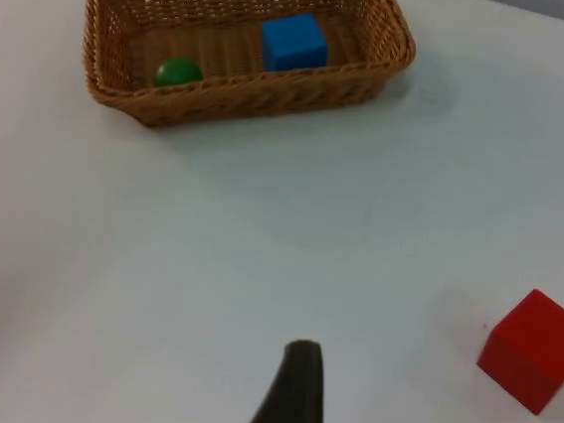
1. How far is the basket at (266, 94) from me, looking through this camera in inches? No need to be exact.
22
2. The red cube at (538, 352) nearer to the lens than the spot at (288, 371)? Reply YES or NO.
NO.
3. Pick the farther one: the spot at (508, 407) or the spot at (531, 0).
spot at (531, 0)
